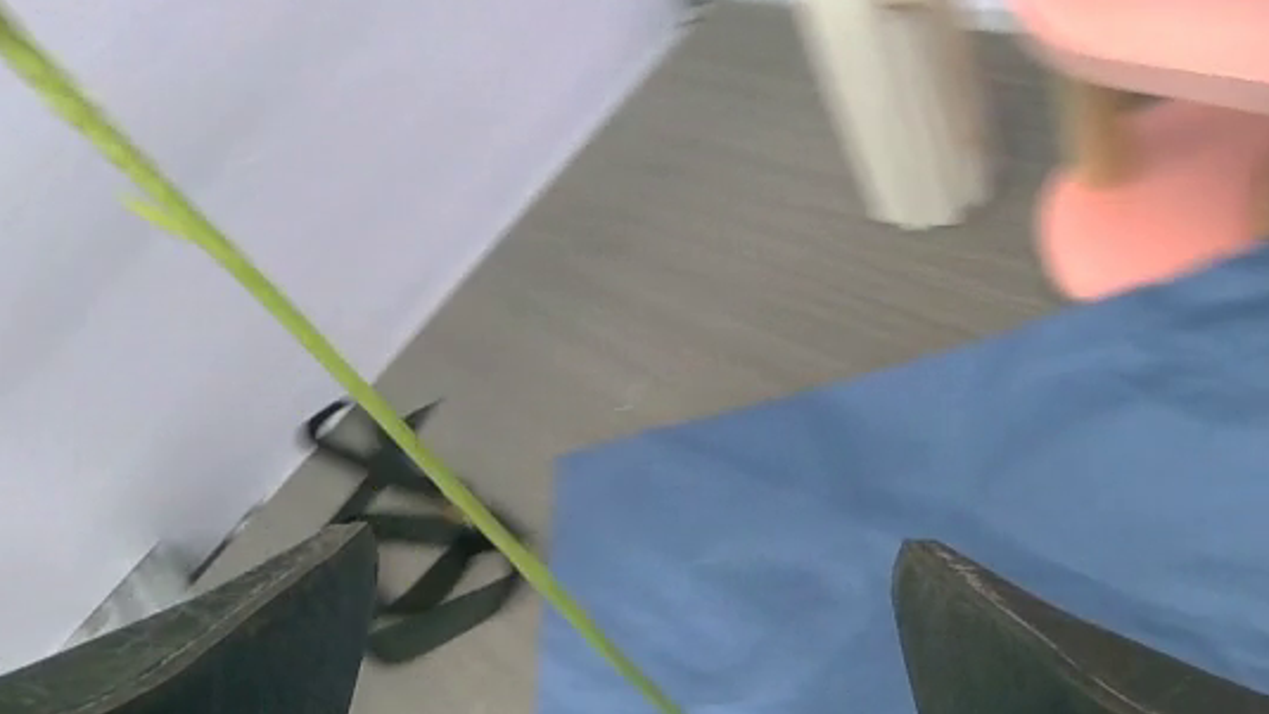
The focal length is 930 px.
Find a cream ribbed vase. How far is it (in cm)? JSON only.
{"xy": [888, 43], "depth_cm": 48.6}
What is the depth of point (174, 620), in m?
0.102
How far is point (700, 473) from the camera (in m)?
0.569
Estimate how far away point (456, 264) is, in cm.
82.3
